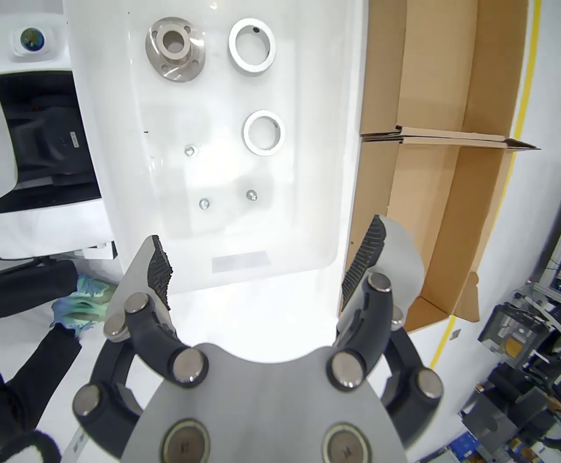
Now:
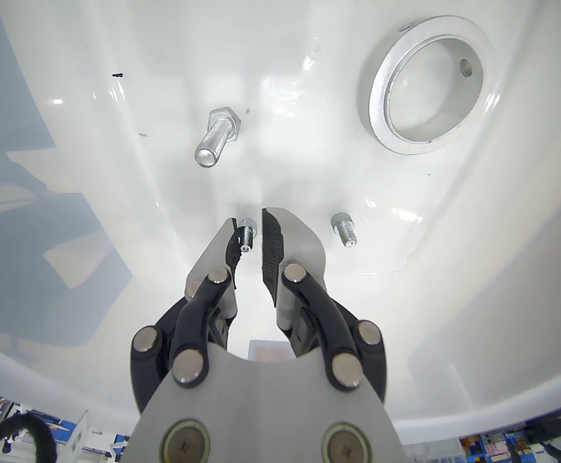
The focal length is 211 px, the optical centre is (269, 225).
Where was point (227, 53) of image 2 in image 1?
[191, 124]
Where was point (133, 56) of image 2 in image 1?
[153, 125]
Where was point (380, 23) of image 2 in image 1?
[244, 113]
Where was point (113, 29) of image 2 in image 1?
[146, 115]
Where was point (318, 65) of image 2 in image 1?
[226, 127]
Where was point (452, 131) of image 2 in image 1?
[279, 144]
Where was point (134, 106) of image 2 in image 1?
[150, 144]
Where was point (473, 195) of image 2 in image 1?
[309, 175]
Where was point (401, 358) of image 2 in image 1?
[333, 316]
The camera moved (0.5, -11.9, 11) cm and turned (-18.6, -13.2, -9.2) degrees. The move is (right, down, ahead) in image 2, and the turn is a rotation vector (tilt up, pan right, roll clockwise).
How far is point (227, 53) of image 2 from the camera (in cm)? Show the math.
Match in image 1: (191, 124)
Lens distortion: too large to triangulate
Depth by eye ≈ 8.1 cm
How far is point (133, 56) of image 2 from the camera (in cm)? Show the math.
Match in image 1: (153, 125)
Lens distortion: too large to triangulate
Depth by eye ≈ 8.2 cm
